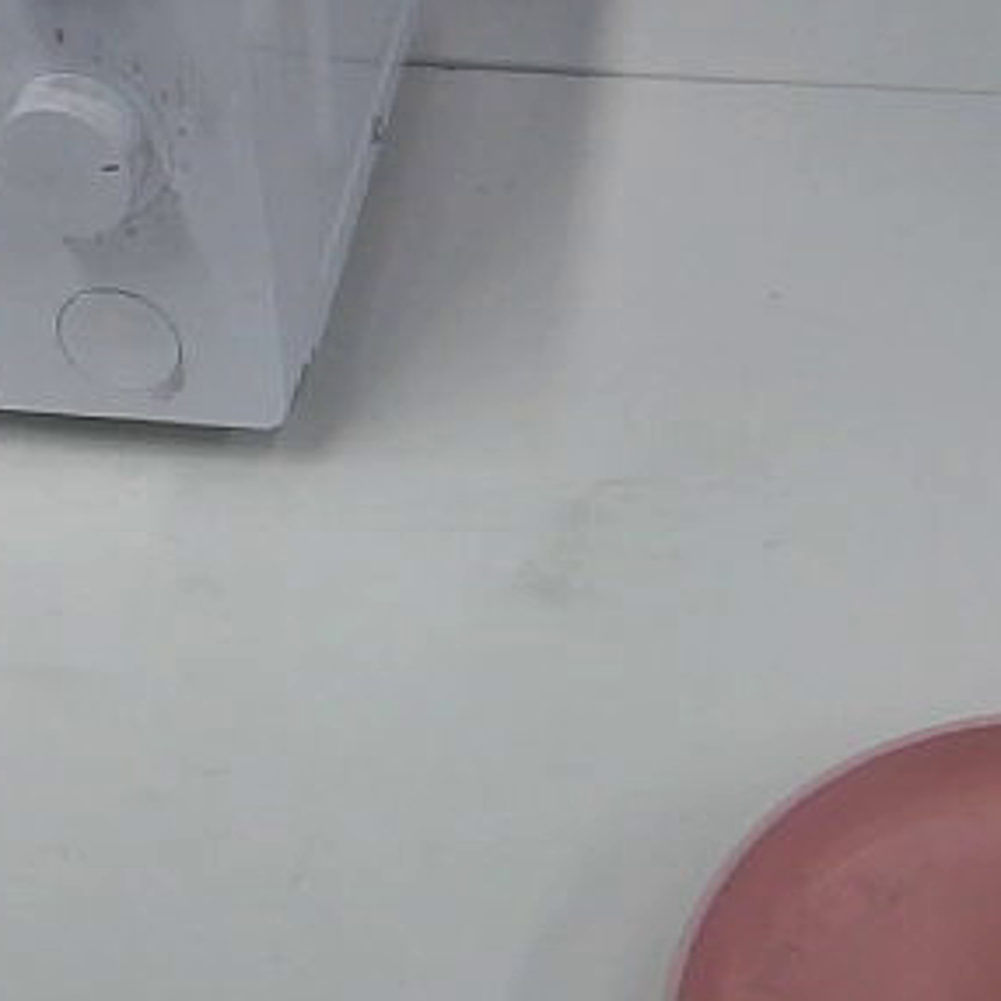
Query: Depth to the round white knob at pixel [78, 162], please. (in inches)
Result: Depth: 17.5 in.
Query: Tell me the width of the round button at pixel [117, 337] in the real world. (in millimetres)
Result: Around 35 mm across.
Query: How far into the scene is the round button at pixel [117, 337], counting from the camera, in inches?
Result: It's roughly 19.9 in from the lens.
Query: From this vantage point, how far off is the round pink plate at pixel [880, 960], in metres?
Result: 0.412 m or so.
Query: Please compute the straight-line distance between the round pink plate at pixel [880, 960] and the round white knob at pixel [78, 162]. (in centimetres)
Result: Straight line: 28.1 cm.
